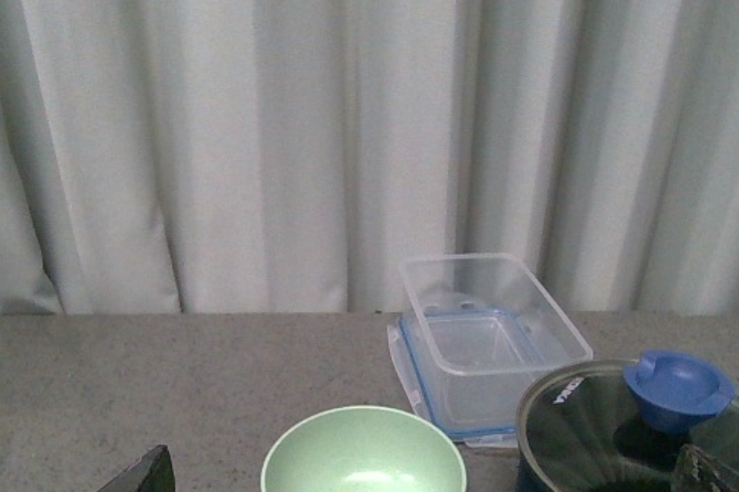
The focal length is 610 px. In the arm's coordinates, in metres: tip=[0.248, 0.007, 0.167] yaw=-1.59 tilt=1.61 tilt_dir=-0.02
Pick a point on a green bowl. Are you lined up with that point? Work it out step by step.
Green bowl: pixel (361, 488)
Where the gripper would land, going straight down: below the picture
Offset right in the picture: about -0.016 m
Offset up in the picture: about 0.261 m
Picture right, in the arm's axes = (cos(yaw), sin(yaw)) = (cos(-1.59), sin(-1.59)) = (-0.019, -1.000)
Picture up, in the arm's axes = (-sin(yaw), cos(yaw)) = (1.000, -0.019)
Move = offset right * picture right + offset up * picture up = -0.016 * (-0.019, -1.000) + 0.261 * (1.000, -0.019) = (0.261, 0.011) m
Target = tip + move = (0.248, 0.007) + (0.261, 0.011) = (0.509, 0.018) m
Length of the move = sqrt(0.261^2 + 0.011^2) = 0.261 m
Lined up (within 0.02 m)? 0.261 >= 0.02, so no
